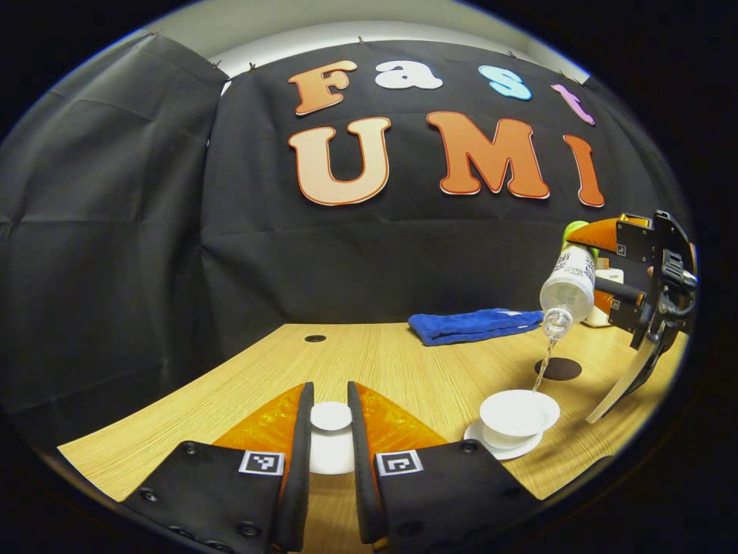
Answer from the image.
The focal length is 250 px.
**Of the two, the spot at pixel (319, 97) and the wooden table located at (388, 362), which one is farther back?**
the spot at pixel (319, 97)

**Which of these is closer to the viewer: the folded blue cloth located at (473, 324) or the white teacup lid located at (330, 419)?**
the white teacup lid

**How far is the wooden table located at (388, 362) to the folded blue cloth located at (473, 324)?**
254 millimeters

